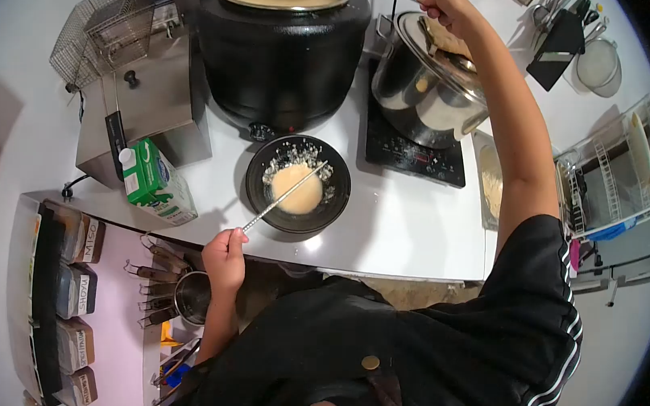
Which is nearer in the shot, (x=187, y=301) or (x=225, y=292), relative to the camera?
(x=225, y=292)

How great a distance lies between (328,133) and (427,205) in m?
0.298

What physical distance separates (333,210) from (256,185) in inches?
5.96

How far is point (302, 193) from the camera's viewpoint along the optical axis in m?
0.496

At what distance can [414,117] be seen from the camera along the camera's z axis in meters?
0.544

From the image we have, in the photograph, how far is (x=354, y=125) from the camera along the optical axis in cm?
58.8

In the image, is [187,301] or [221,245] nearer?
[221,245]

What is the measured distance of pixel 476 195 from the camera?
1.983ft

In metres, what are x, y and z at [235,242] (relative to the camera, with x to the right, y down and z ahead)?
(-0.131, 0.059, 0.345)

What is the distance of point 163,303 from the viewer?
0.428 m

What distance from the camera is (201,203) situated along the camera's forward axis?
0.473 meters

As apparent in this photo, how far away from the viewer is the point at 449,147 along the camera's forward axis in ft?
1.823

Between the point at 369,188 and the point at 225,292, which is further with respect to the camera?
the point at 369,188

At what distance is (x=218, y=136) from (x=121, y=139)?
0.236 meters

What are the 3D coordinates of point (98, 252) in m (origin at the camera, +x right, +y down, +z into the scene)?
(-0.533, 0.122, 0.391)

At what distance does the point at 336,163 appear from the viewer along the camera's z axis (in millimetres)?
492

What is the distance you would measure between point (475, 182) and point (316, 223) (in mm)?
490

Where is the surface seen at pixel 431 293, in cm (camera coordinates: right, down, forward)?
(67.9, 55.7, 136.5)

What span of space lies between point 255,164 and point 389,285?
45.80 inches

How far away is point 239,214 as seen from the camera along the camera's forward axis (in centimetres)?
48.2

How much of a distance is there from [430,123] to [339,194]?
0.959 ft
